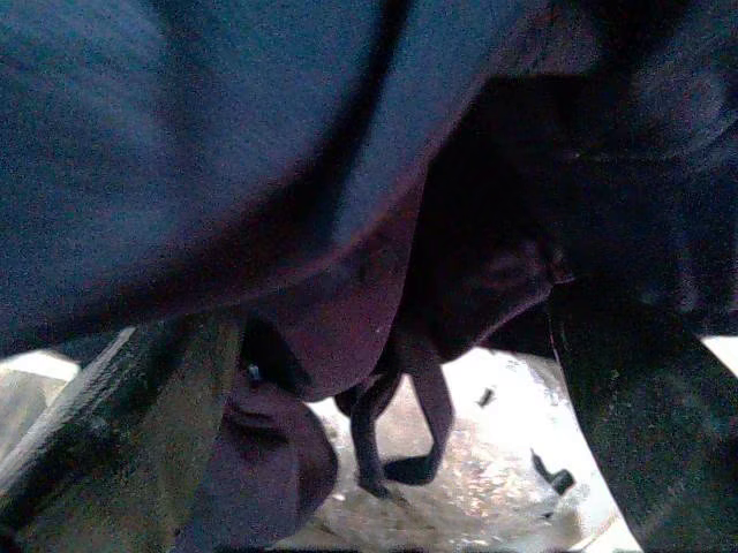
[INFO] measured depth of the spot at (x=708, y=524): 6.0 cm
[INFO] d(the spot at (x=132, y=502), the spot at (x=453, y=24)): 7.2 cm
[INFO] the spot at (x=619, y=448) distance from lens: 7.6 cm
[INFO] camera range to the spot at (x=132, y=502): 6.2 cm
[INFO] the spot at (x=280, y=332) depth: 10.3 cm
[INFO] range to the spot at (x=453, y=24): 5.2 cm
